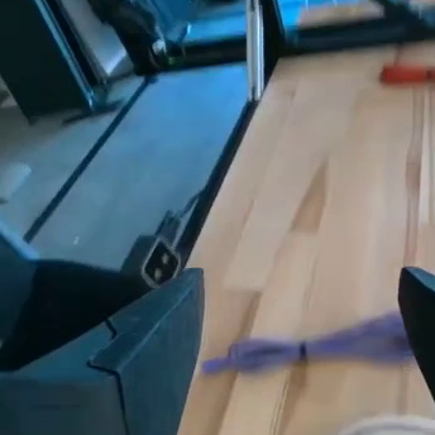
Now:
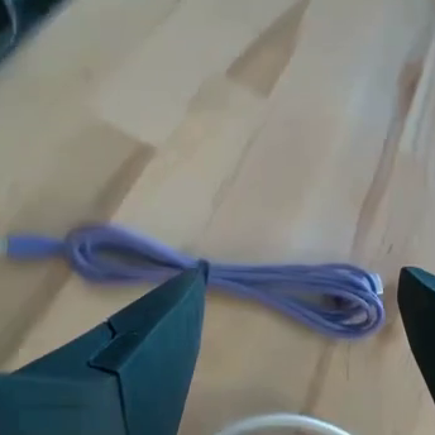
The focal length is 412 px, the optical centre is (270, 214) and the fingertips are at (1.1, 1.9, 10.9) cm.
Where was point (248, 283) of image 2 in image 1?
[335, 344]
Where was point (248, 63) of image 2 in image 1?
[300, 218]
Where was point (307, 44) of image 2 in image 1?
[334, 187]
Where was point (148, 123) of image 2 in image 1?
[254, 278]
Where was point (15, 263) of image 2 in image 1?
[209, 375]
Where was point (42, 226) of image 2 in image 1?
[216, 353]
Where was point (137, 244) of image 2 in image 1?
[265, 345]
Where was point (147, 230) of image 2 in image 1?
[269, 335]
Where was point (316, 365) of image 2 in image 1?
[399, 384]
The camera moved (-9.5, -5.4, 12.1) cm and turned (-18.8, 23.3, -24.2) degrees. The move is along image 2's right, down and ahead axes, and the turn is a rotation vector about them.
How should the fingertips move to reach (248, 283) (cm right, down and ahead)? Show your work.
Same point in image 1: (335, 344)
Lens distortion: small
Corrected for the turn = (335, 344) rotated by (18.8, -23.3, 24.2) degrees = (138, 188)
Parallax in x = 138 - 248 = -110 px
Pixels from centre = 138 - 270 = -132 px
Depth = (focal length * move right - pixels from centre * move ahead) / parallax = (412 * (-9.5) - (-132) * 12.1) / (-110) = (-3914 - (-1597.2)) / (-110) = -2316.8 / (-110) = 21.1 cm
Right of the camera = (x - centre x) * depth / focal length = (248 - 270) * 21.1 / 412 = -1.1 cm
Down from the camera = (y - centre y) * depth / focal length = (283 - 214) * 21.1 / 412 = 3.5 cm
Offset = (right, down, depth) - fingertips = (-1.1, 3.5, 21.1) - (1.1, 1.9, 10.9) = (-2.2, 1.6, 10.2) cm
Would closing now pinch that exact spot? no
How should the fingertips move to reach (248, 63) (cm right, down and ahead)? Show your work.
Same point in image 1: (300, 218)
Lens distortion: small
Corrected for the turn = (300, 218) rotated by (18.8, -23.3, 24.2) degrees = (154, 52)
Parallax in x = 154 - 248 = -94 px
Pixels from centre = 154 - 270 = -116 px
Depth = (focal length * move right - pixels from centre * move ahead) / parallax = (412 * (-9.5) - (-116) * 12.1) / (-94) = (-3914 - (-1403.6)) / (-94) = -2510.4 / (-94) = 26.7 cm
Right of the camera = (x - centre x) * depth / focal length = (248 - 270) * 26.7 / 412 = -1.4 cm
Down from the camera = (y - centre y) * depth / focal length = (63 - 214) * 26.7 / 412 = -9.8 cm
Offset = (right, down, depth) - fingertips = (-1.4, -9.8, 26.7) - (1.1, 1.9, 10.9) = (-2.5, -11.7, 15.8) cm
Would closing now pinch that exact spot? no
